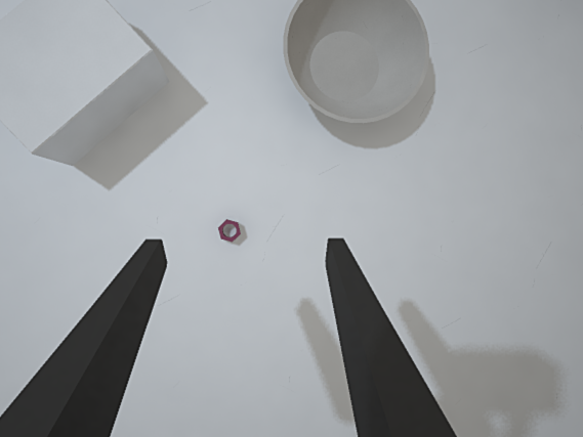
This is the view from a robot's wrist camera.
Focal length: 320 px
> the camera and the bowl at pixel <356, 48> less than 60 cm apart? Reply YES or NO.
YES.
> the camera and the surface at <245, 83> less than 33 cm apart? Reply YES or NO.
YES.
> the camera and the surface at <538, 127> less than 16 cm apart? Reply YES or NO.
NO.
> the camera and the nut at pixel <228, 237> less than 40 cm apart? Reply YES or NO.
YES.
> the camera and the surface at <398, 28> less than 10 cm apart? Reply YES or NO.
NO.
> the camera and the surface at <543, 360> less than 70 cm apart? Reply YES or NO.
YES.
